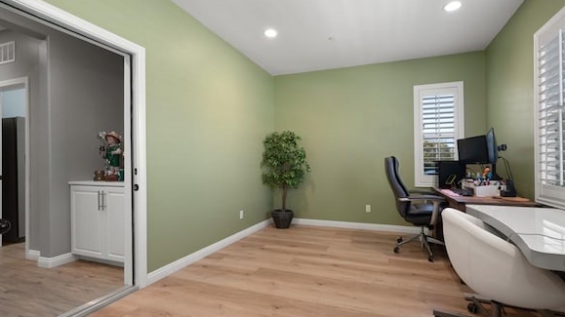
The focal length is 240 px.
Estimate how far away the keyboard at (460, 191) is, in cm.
270.8
